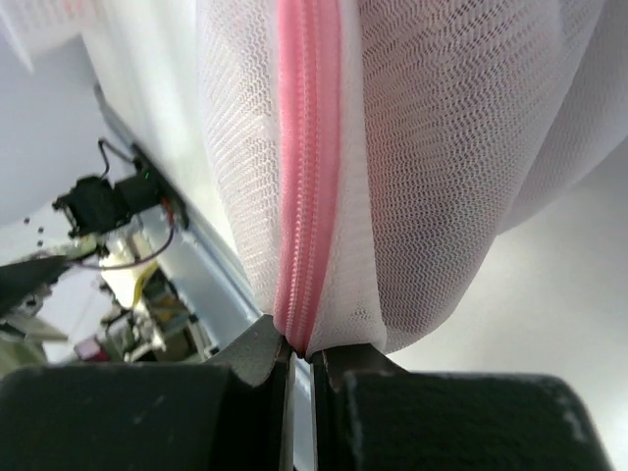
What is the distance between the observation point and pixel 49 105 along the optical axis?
2.470ft

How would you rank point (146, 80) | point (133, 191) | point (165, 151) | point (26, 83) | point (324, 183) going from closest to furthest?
point (324, 183), point (146, 80), point (165, 151), point (133, 191), point (26, 83)

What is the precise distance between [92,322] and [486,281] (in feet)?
12.38

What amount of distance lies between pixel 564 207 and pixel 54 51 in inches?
34.43

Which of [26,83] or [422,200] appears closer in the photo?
[422,200]

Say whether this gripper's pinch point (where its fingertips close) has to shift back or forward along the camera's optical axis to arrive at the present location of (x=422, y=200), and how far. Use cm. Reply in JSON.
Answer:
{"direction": "back", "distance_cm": 5.8}

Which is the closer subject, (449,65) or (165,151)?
(449,65)

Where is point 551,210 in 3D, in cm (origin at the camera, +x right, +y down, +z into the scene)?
(8.6, -1.0, 13.7)

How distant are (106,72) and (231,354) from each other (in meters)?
0.69

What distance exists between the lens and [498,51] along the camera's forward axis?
7.8cm

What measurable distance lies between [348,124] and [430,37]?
27 mm

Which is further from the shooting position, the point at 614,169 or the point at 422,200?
the point at 614,169

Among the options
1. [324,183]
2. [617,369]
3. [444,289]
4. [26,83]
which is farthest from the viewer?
[26,83]

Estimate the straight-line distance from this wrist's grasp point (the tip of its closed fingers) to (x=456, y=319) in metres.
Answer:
0.10

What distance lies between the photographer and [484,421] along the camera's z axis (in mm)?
31

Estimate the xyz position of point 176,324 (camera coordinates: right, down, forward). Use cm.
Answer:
(-137.4, 85.3, 382.3)

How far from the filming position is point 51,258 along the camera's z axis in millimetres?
274

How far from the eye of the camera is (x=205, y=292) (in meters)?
0.77

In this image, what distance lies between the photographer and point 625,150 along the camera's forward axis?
0.11 m

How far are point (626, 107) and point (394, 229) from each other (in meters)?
0.08

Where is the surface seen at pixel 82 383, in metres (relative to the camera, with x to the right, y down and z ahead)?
(-0.020, 0.013, 0.033)

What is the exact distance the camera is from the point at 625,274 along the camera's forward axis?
0.13 meters

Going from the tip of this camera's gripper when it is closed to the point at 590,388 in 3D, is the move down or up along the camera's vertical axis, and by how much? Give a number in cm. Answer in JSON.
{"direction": "down", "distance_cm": 4.2}

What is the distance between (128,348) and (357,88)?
384.7 centimetres

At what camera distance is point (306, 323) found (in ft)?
0.28

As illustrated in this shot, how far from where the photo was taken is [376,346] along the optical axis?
0.09m

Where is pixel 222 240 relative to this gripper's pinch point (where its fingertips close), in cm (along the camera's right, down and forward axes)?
(-11.8, -1.7, 36.2)
